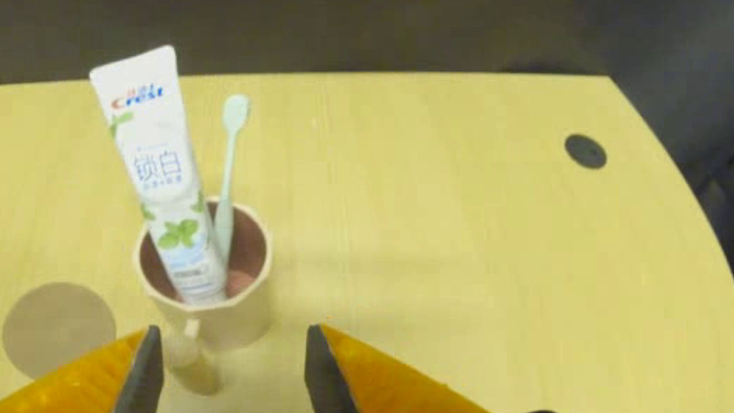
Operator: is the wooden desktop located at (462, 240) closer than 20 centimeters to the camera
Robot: No
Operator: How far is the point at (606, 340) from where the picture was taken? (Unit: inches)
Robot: 12.2 inches
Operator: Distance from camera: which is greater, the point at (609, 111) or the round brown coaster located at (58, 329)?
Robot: The point at (609, 111)
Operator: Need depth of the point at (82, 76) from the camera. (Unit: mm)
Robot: 425 millimeters
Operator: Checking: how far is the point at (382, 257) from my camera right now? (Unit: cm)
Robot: 33.8 centimeters
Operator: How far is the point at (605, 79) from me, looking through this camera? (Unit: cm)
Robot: 55.2 centimeters
